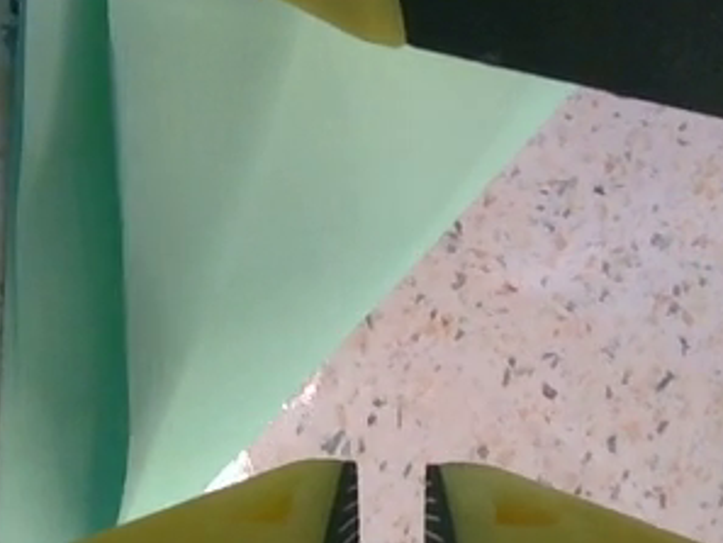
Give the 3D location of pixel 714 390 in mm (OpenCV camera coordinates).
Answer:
(74, 25, 200)

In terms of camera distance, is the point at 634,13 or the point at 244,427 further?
the point at 244,427

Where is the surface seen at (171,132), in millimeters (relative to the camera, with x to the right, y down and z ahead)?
(-23, -17, 116)

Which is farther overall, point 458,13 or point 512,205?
point 512,205

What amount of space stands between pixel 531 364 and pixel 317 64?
0.07 metres

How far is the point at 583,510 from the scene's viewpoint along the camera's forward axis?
0.08m

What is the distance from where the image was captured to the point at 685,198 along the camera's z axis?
18.3cm

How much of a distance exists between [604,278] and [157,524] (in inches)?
4.50

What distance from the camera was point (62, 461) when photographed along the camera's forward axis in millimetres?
116

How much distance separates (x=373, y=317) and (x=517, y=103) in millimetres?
42

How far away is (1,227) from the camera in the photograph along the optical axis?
106 millimetres

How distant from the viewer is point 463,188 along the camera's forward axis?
147 millimetres

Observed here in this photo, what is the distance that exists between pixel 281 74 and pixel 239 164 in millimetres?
13

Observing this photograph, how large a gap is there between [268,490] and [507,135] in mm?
84

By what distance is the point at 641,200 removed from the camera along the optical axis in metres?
0.17

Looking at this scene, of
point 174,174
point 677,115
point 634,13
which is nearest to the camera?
point 634,13

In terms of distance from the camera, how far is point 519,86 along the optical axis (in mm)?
150

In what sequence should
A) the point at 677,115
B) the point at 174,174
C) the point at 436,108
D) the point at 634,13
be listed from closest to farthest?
the point at 634,13
the point at 174,174
the point at 436,108
the point at 677,115

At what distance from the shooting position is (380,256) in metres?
0.14

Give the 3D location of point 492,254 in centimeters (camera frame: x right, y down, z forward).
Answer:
(2.1, -0.3, 15.4)

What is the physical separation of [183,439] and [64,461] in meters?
0.02

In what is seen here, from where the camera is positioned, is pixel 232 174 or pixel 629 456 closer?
pixel 232 174

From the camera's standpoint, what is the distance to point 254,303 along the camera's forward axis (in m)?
0.13
